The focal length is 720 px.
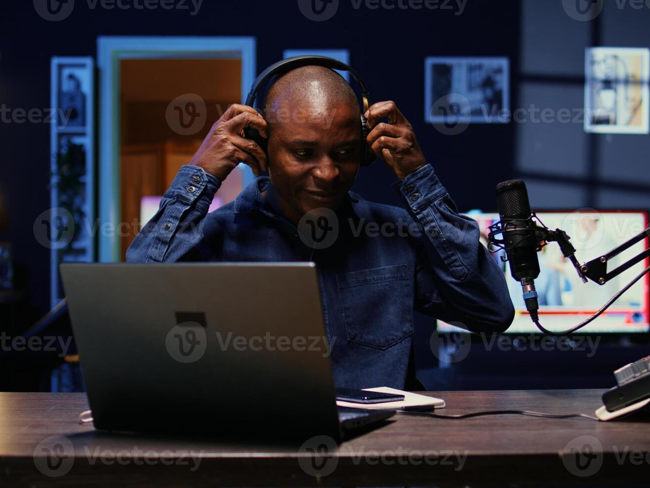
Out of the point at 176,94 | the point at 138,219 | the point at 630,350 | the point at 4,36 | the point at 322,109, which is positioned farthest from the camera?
the point at 176,94

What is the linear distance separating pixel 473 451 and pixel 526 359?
78.7 inches

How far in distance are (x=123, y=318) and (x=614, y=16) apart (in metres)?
4.35

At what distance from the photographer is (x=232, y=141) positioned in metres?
1.49

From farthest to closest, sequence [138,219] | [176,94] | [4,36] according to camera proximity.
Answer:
[176,94]
[138,219]
[4,36]

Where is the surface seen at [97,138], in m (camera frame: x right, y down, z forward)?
(-1.40, -0.65, 4.44)

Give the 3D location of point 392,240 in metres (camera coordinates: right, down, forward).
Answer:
(0.15, -0.01, 1.67)

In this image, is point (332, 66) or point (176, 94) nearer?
point (332, 66)

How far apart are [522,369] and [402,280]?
4.50 ft

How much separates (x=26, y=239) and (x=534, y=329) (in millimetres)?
3077

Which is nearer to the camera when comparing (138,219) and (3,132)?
(3,132)

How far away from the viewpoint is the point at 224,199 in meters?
5.11

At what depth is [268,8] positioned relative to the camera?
4.41m

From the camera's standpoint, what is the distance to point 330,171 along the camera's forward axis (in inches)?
57.6

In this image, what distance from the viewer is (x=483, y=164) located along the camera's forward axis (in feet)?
14.6

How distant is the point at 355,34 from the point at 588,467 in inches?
153

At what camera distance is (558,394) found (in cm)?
127

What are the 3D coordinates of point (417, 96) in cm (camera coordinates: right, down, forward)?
(56, -90, 444)

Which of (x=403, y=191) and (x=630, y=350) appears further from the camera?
(x=630, y=350)

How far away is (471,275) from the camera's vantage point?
1499 millimetres

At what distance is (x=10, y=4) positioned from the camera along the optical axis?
4432 millimetres

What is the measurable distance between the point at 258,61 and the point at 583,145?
206 centimetres

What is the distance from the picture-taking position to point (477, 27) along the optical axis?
4.45 meters
